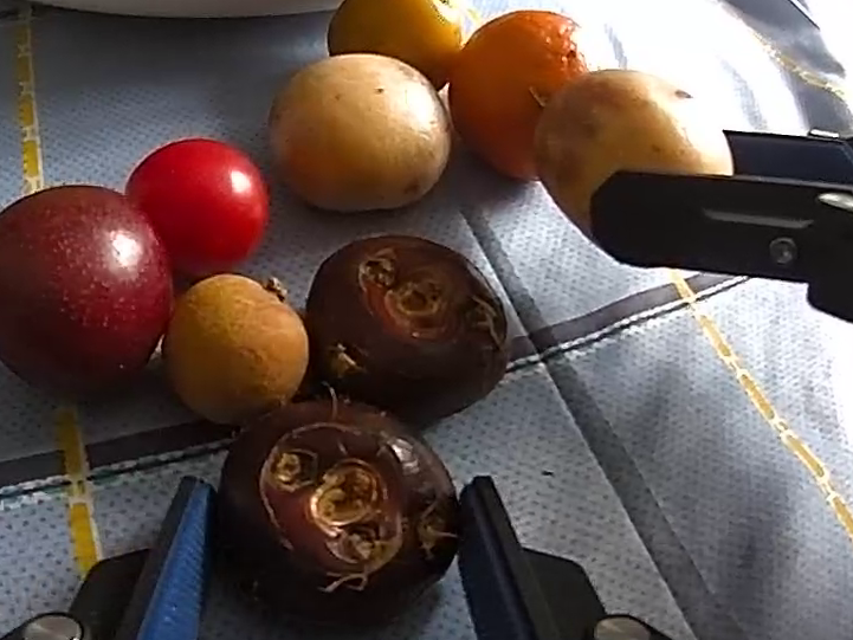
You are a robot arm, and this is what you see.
[INFO] the pale fruit seen at x=359, y=133 width across: 4.3 centimeters
[INFO] distance camera to the small brown fruit seen at x=234, y=346: 12.9 centimeters
[INFO] closer one (the purple fruit seen at x=65, y=286, the pale fruit seen at x=359, y=133): The purple fruit
[INFO] the small brown fruit seen at x=234, y=346 breadth: 2.7 centimeters
[INFO] lens-to-cherry tomato seen at x=199, y=206 distance: 14.6 centimeters
